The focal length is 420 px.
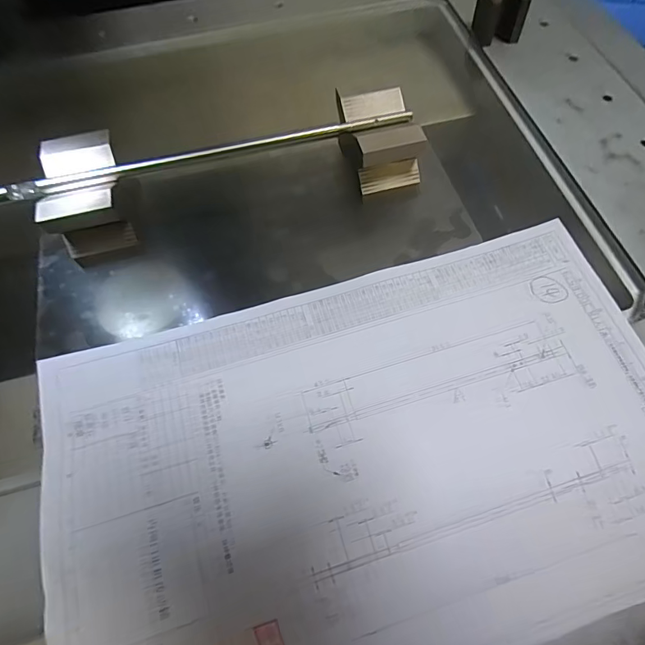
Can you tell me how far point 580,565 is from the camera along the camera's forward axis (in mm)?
180

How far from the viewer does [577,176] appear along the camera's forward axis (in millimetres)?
265

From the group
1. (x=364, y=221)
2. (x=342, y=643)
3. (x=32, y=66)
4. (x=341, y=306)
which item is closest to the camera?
(x=342, y=643)

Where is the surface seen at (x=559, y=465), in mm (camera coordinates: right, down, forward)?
(110, 66, 185)

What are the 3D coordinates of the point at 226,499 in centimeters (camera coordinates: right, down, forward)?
(-4.3, 8.0, 19.0)

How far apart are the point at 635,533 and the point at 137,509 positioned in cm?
22.9

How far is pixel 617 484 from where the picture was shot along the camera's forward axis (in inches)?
7.19

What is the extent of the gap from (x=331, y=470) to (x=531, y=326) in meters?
0.129

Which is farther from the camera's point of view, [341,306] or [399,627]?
[341,306]

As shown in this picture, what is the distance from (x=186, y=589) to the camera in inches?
6.91

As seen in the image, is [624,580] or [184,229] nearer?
[624,580]

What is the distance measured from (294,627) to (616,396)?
0.184 metres

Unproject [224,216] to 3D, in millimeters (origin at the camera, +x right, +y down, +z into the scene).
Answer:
(-61, -67, 274)

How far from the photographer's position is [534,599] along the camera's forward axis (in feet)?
0.592

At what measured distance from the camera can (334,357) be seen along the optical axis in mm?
219

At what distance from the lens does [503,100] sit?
0.306m

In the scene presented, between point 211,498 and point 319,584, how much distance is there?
6.0 cm

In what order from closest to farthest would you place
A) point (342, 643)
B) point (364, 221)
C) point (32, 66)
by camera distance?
point (342, 643), point (364, 221), point (32, 66)

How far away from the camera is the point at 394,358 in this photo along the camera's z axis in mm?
215

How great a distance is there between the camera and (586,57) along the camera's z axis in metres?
0.320

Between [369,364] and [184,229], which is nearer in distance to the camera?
[369,364]

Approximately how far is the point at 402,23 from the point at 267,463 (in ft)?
1.185

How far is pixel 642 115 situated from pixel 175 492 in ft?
1.232
